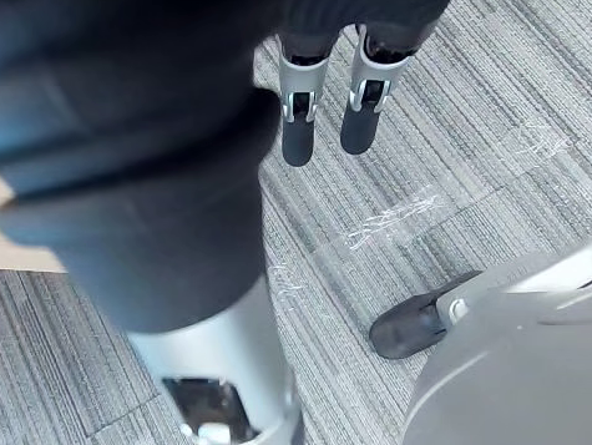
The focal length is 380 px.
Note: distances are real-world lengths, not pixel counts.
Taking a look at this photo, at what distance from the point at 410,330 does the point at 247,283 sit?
486 millimetres

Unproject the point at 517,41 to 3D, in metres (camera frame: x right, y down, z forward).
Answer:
(0.315, -0.259, 0.601)

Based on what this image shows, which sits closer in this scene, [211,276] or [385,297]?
[211,276]

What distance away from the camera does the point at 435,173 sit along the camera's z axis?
58.5 cm

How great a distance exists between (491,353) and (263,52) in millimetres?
589

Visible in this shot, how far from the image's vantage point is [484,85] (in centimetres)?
59.8

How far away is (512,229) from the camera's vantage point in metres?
0.560

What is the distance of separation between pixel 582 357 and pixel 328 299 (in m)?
0.421

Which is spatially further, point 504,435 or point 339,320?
point 339,320

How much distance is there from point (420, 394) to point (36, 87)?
0.792ft

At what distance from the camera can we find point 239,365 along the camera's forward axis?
0.206ft

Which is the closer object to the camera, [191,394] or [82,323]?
[191,394]

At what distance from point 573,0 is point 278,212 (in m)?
0.517

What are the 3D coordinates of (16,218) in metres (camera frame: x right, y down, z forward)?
(-0.044, -0.001, 0.055)

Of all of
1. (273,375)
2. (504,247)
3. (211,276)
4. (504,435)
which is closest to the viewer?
(211,276)

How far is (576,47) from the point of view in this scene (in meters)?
0.588

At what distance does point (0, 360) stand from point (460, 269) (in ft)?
2.681

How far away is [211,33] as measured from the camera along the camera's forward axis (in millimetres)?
41

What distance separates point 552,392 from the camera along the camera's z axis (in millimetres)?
158

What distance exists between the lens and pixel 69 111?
0.120 ft

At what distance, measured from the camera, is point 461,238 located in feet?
1.857

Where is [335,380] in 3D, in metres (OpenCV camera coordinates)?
(0.057, 0.233, 0.557)

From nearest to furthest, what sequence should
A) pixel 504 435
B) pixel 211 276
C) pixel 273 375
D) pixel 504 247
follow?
pixel 211 276 < pixel 273 375 < pixel 504 435 < pixel 504 247
